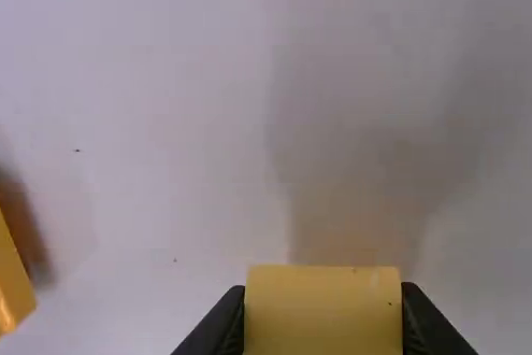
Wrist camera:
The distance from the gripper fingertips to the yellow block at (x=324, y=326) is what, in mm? Looks like 11 millimetres.
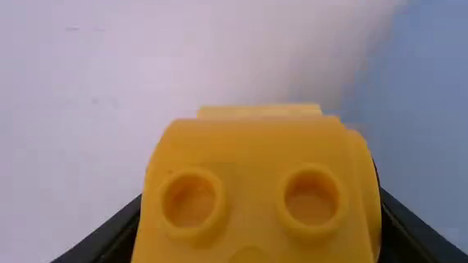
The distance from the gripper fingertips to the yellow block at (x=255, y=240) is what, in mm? Looks like 41 millimetres.
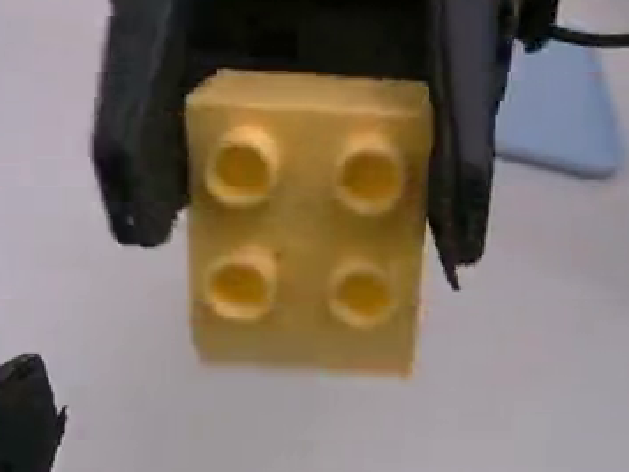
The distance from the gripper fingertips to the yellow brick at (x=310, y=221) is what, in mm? Looks like 27 millimetres.
